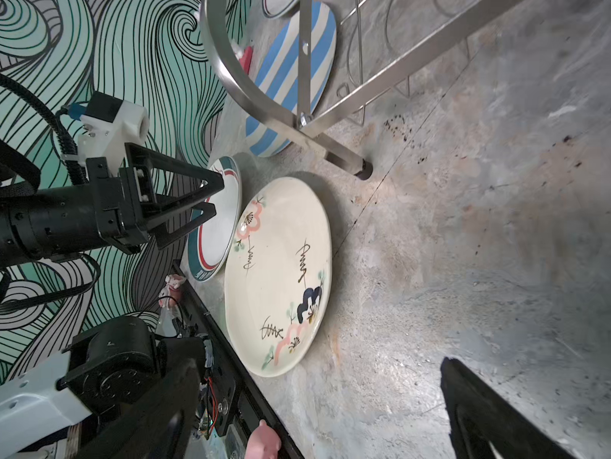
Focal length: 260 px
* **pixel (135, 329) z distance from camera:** 32.2 centimetres
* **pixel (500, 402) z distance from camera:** 7.1 centimetres
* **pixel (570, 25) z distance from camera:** 13.7 centimetres
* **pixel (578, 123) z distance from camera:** 12.8 centimetres
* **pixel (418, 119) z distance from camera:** 20.0 centimetres
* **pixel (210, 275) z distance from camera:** 41.3 centimetres
